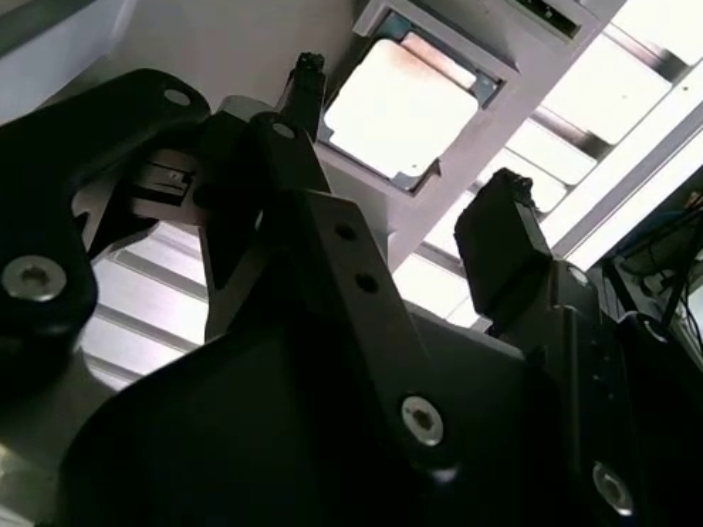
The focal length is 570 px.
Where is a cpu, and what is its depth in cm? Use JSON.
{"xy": [398, 110], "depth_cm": 19.4}
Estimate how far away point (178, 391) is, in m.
0.06
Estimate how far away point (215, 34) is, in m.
0.20
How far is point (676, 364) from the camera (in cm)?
10.1
